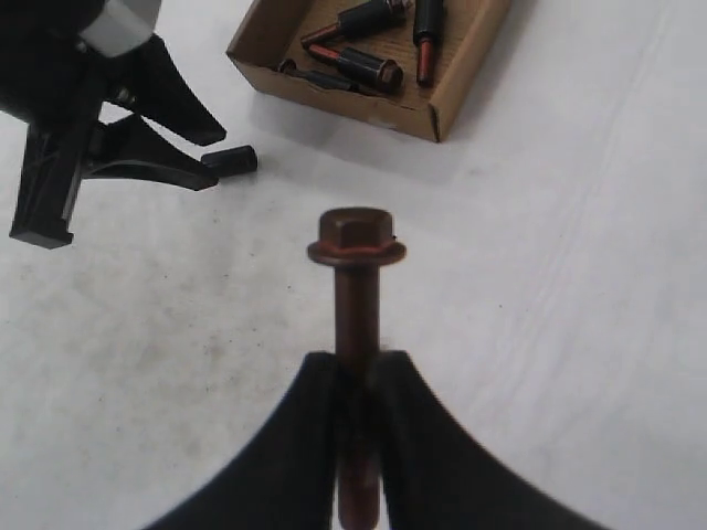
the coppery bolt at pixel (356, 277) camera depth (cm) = 10.6
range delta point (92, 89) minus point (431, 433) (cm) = 17.3
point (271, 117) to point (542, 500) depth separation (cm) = 31.5
